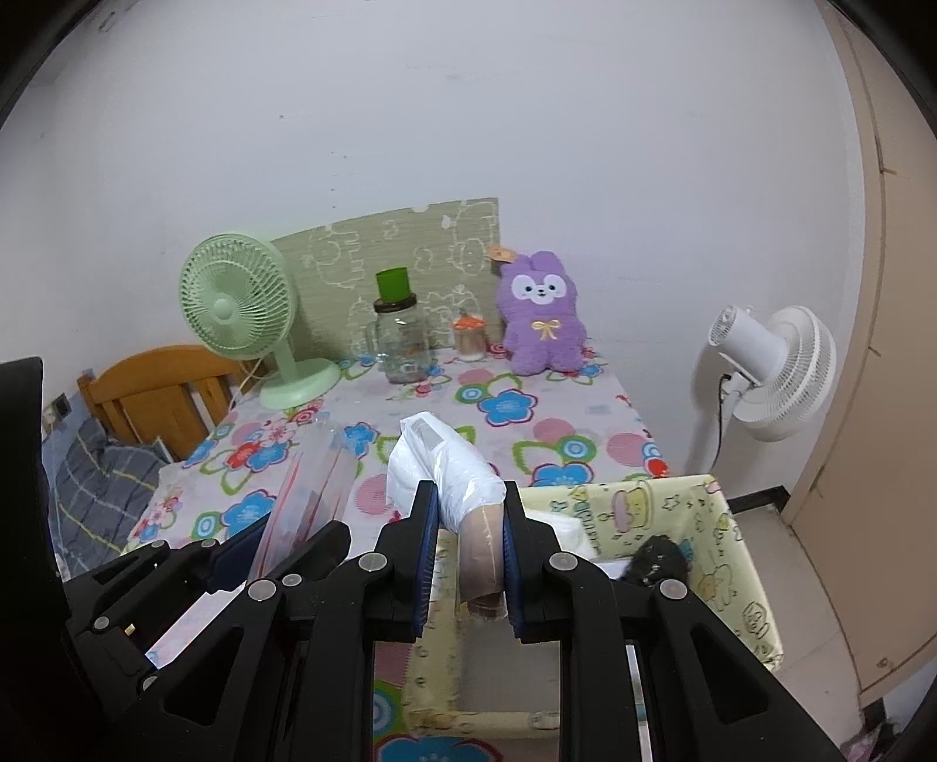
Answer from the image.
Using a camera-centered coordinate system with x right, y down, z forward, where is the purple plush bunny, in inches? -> 4.9, -4.1, 21.8
